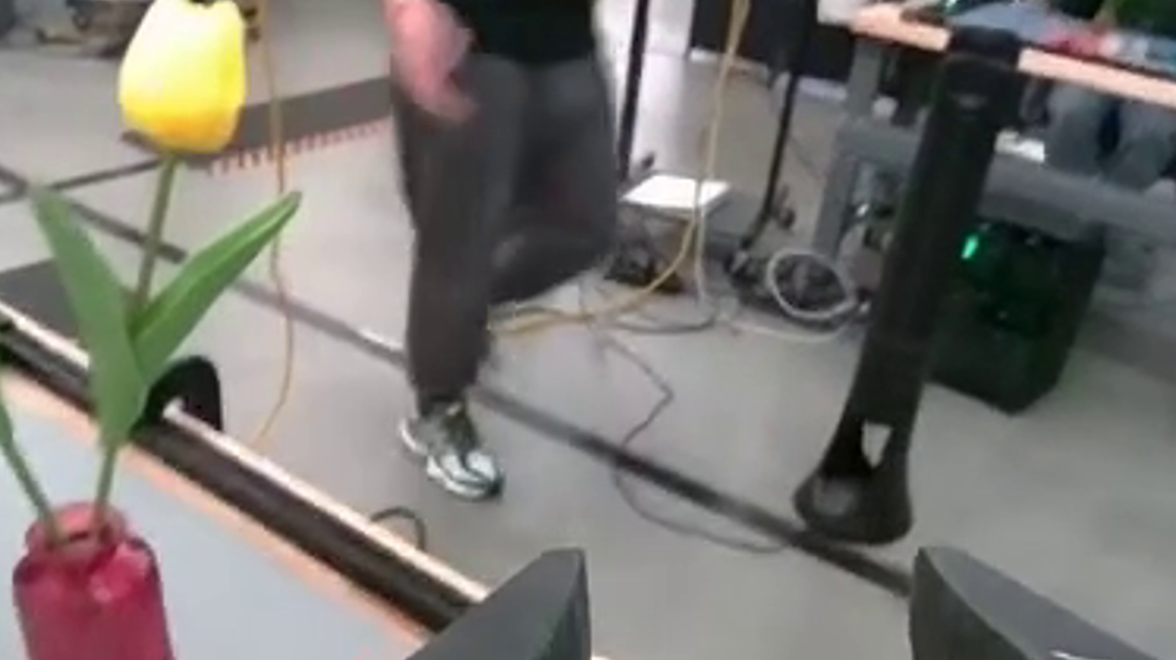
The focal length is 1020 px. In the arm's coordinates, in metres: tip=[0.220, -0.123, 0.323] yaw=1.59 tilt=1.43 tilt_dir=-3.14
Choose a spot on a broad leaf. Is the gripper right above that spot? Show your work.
Broad leaf: at (171, 319)
Spot straight below the gripper: below the image
Offset right in the image ≈ -0.170 m
Offset up in the image ≈ 0.240 m
Image right, in the arm's axes = (cos(yaw), sin(yaw)) = (cos(1.59), sin(1.59)) = (-0.019, 1.000)
Image up, in the arm's axes = (-sin(yaw), cos(yaw)) = (-1.000, -0.019)
Move = offset right × image right + offset up × image up = -0.170 × (-0.019, 1.000) + 0.240 × (-1.000, -0.019) = (-0.237, -0.175) m
New position = tip + move = (0.220, -0.123) + (-0.237, -0.175) = (-0.017, -0.298) m
Length of the move = √((-0.237)² + (-0.175)²) = 0.295 m
Lined up (within 0.02 m)? 0.295 ≥ 0.02, so no
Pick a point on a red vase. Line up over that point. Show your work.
Red vase: at (86, 576)
Spot straight below the gripper: below the image
Offset right in the image ≈ -0.209 m
Offset up in the image ≈ 0.226 m
Image right, in the arm's axes = (cos(yaw), sin(yaw)) = (cos(1.59), sin(1.59)) = (-0.019, 1.000)
Image up, in the arm's axes = (-sin(yaw), cos(yaw)) = (-1.000, -0.019)
Move = offset right × image right + offset up × image up = -0.209 × (-0.019, 1.000) + 0.226 × (-1.000, -0.019) = (-0.222, -0.213) m
New position = tip + move = (0.220, -0.123) + (-0.222, -0.213) = (-0.002, -0.336) m
Length of the move = √((-0.222)² + (-0.213)²) = 0.308 m
Lined up before moving (within 0.02 m)? 0.308 ≥ 0.02, so no
